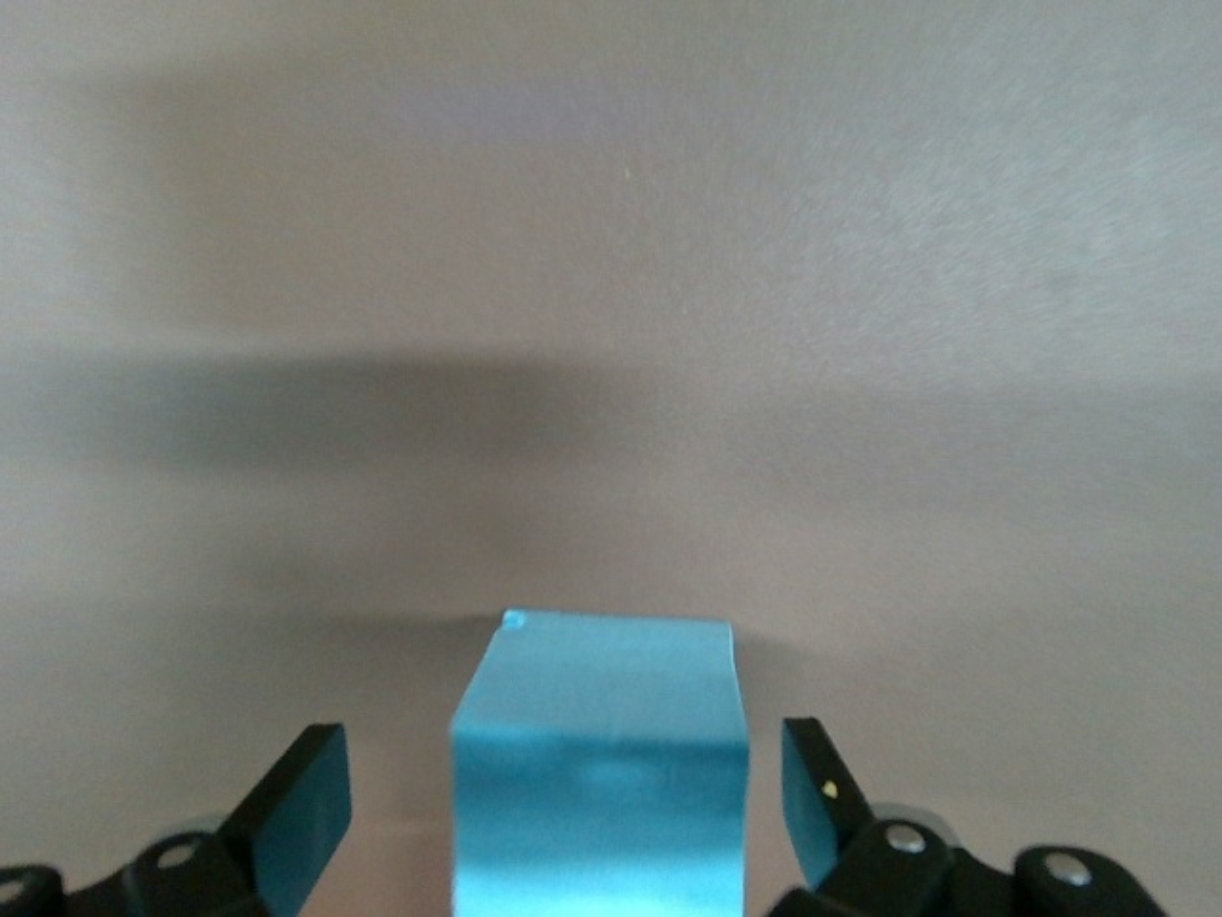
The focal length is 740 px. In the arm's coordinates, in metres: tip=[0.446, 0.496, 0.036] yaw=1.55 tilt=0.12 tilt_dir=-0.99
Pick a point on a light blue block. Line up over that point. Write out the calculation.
Light blue block: pixel (594, 765)
Spot straight below the gripper: (566, 730)
Gap right in the image ≈ 0.009 m
Gap up in the image ≈ 0.004 m
Image right, in the arm's axes = (cos(yaw), sin(yaw)) = (cos(1.55), sin(1.55)) = (0.021, 1.000)
Image up, in the arm's axes = (-sin(yaw), cos(yaw)) = (-1.000, 0.021)
Move = gap right × image right + gap up × image up = 0.009 × (0.021, 1.000) + 0.004 × (-1.000, 0.021) = (-0.004, 0.009) m
Target = tip + move = (0.446, 0.496) + (-0.004, 0.009) = (0.442, 0.505) m
Distance to move = √((-0.004)² + 0.009²) = 0.010 m
Lined up before the move (within 0.02 m)? 0.010 < 0.02, so yes
